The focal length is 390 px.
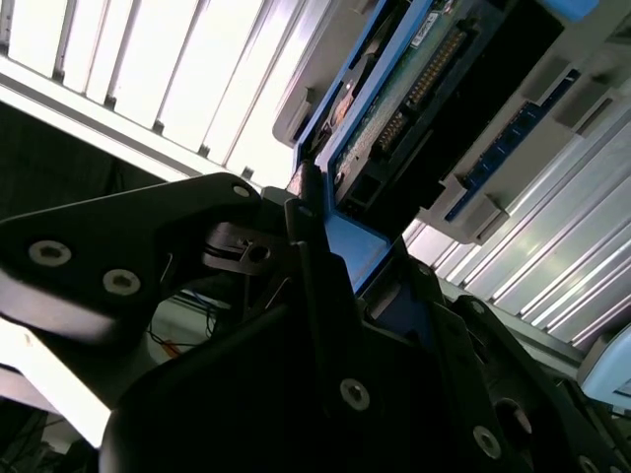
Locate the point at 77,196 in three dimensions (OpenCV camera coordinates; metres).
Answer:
(-0.757, -0.121, 1.236)

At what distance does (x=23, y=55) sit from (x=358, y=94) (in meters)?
0.28

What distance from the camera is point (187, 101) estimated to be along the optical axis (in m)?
0.30

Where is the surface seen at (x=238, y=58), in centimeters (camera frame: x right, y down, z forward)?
(-5.6, -12.9, 28.5)

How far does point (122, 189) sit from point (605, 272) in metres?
1.22

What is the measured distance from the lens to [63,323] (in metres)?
0.07

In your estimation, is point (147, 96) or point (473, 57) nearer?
point (473, 57)

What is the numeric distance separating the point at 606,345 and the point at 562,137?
8.96 inches

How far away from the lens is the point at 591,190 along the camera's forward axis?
334mm

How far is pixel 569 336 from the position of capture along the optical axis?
0.42 m

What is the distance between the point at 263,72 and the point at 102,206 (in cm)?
23.7

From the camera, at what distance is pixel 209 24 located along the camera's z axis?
274 mm

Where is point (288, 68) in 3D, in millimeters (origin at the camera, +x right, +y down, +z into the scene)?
(-19, -123, 288)

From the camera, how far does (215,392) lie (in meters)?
0.06

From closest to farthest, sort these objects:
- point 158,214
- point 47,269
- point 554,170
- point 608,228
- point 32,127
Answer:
point 47,269 < point 158,214 < point 554,170 < point 608,228 < point 32,127

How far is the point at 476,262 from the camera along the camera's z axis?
375 millimetres

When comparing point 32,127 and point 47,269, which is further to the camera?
point 32,127

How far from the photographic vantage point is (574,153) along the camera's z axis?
0.32 meters

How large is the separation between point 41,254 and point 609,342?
0.48 metres

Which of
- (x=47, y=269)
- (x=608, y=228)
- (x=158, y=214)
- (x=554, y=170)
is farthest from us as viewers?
(x=608, y=228)

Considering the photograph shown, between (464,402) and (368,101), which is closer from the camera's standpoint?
(464,402)

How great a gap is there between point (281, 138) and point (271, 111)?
0.02 m

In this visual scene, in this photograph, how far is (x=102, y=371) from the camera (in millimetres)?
66
